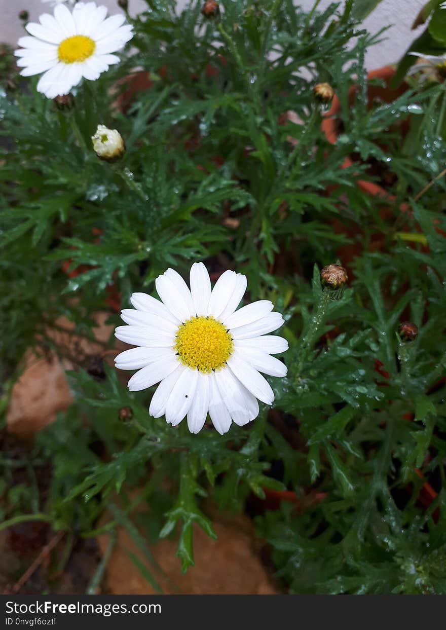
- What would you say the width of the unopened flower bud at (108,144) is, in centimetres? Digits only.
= 0.9
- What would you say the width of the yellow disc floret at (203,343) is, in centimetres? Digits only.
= 1.5
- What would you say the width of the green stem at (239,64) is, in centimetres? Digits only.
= 0.2
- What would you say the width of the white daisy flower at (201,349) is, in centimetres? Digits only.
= 4.5
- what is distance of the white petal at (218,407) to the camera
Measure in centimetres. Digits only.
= 15.5
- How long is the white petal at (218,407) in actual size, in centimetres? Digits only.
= 1.5
